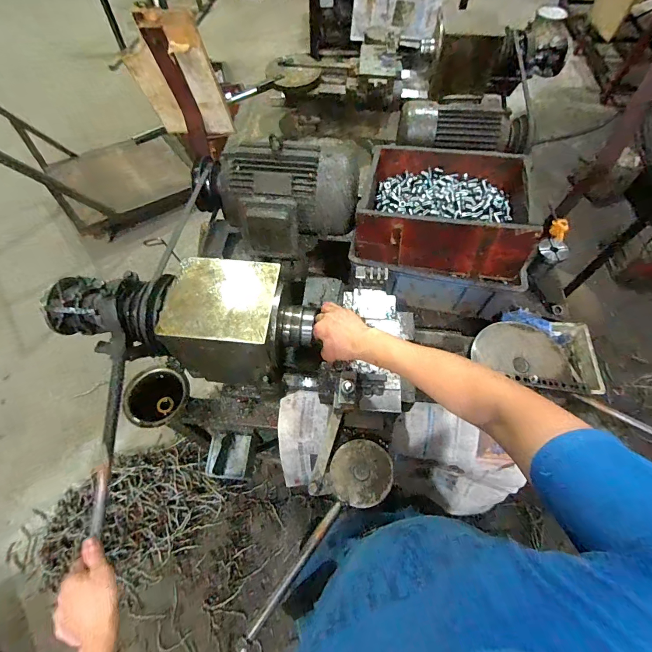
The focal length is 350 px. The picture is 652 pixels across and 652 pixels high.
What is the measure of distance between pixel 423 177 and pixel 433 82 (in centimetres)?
54.4

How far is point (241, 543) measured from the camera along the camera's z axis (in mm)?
1280

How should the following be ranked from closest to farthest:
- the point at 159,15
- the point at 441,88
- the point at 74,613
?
the point at 74,613
the point at 159,15
the point at 441,88

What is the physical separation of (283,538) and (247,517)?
155mm

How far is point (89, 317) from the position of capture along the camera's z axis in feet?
2.07

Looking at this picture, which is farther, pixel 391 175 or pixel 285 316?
pixel 391 175

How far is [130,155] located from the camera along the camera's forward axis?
2075mm

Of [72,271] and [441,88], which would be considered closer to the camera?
[441,88]

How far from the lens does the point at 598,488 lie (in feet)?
0.84

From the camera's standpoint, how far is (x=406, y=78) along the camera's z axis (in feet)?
4.14

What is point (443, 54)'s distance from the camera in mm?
1072

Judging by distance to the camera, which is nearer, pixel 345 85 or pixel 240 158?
pixel 240 158

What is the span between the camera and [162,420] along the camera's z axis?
2.379 feet

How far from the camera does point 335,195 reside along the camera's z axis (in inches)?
29.77

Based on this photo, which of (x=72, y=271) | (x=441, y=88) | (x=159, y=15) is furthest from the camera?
(x=72, y=271)

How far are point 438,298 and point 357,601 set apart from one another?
0.68 metres

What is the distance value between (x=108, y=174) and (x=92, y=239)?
465 millimetres

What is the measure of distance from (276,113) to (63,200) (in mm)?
1091

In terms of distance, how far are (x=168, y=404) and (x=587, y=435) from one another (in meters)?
0.73

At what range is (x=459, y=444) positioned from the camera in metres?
0.74

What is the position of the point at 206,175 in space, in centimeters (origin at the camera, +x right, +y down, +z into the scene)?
(-27.5, -34.6, 80.7)

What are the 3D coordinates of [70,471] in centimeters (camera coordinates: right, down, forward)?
(-101.3, 57.9, 139.3)

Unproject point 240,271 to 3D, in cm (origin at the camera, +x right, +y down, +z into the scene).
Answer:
(-14.7, -9.3, 60.2)
